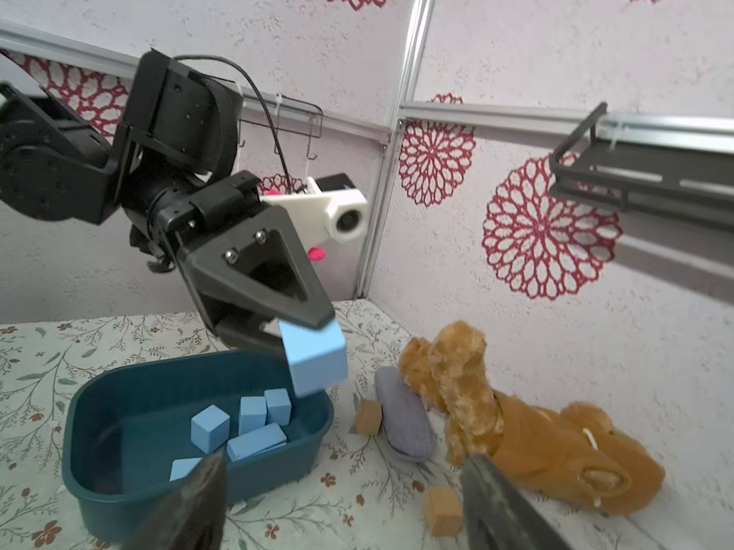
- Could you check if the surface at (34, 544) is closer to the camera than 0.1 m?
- No
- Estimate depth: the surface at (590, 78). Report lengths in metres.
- 0.502 m
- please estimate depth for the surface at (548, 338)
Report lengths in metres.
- 0.556 m
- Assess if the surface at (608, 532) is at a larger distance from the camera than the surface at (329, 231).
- Yes
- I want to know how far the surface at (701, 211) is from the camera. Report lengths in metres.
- 0.369 m
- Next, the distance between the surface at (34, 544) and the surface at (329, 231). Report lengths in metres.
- 0.336 m
